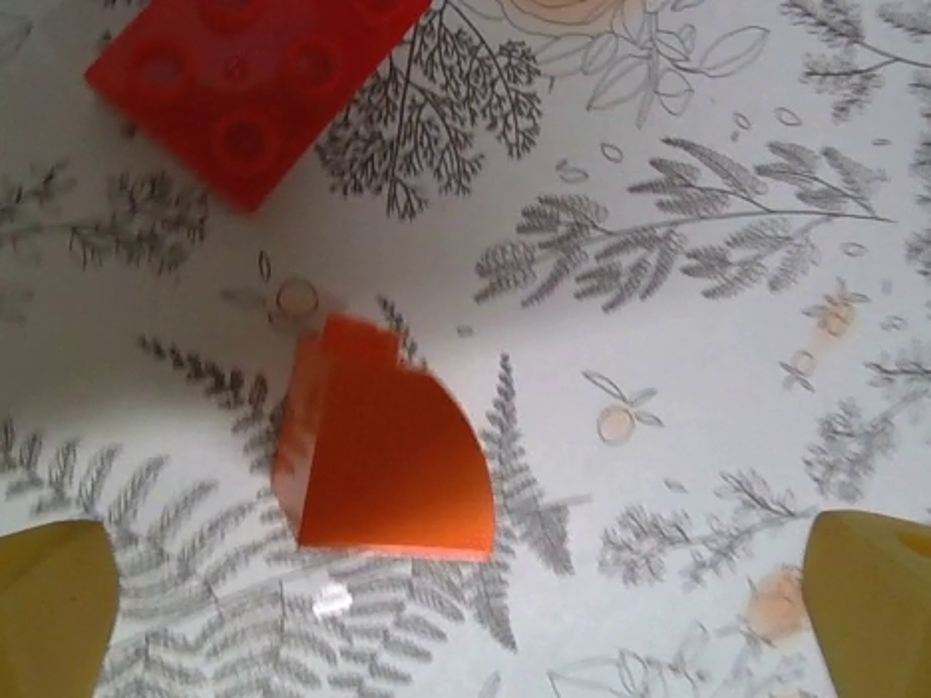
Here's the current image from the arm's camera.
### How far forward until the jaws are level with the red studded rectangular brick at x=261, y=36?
Around 2.1 in to go.

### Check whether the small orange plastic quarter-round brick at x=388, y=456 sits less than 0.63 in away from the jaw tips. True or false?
false

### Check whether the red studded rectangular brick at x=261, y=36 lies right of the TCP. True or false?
false

